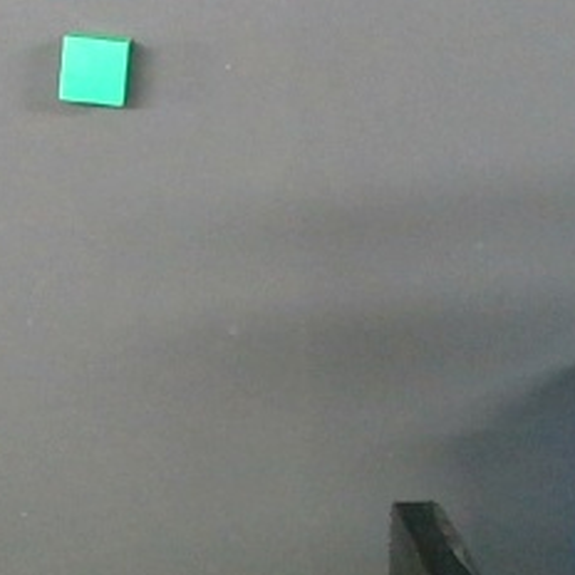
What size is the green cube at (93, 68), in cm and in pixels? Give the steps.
True size ≈ 3.7 cm
Opposite edges: (91, 102), (97, 35)
Apparent size = sqrt((97 - 91)^2 + (102 - 35)^2) = 67 px
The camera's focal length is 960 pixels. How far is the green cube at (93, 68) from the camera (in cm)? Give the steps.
Depth = focal length * true size / apparent size = 960 * 3.7 / 67 = 53.0 cm
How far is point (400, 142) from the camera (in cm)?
56.4
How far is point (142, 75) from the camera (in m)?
0.555
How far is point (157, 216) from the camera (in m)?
0.575
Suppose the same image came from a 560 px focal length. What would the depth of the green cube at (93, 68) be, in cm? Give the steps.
Depth = focal length * true size / apparent size = 560 * 3.7 / 67 = 30.9 cm
